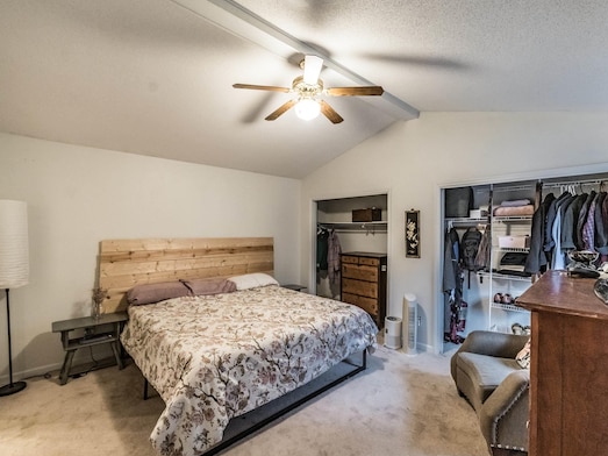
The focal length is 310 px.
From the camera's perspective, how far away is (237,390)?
2.09 metres

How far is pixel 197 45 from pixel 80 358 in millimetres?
3317

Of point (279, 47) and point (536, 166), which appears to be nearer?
point (279, 47)

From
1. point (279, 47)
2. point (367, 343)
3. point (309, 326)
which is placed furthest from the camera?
point (367, 343)

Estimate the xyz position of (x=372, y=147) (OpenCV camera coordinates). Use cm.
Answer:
(94, -110, 419)

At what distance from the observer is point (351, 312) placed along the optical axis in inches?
121

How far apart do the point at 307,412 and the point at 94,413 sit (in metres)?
1.68

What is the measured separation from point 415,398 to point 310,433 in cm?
102

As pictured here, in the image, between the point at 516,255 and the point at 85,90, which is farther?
the point at 516,255

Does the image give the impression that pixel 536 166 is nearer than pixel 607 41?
No

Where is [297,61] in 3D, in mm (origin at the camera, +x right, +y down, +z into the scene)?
(-52, -1291, 2384)

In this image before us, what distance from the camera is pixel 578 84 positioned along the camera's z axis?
83.0 inches

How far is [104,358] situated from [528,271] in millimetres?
4528

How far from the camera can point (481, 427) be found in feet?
6.54

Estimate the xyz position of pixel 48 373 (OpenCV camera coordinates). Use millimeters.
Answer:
(-2551, 1458, 3078)

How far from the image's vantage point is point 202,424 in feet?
6.12

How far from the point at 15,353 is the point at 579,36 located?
4.91 meters

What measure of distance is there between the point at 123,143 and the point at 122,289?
1615mm

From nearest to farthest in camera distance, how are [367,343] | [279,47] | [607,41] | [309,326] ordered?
[607,41] < [279,47] < [309,326] < [367,343]

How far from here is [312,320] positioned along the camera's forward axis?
277 centimetres

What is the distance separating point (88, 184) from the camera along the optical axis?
3.36 m

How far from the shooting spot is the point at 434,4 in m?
1.48

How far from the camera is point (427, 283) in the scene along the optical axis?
3.66 m
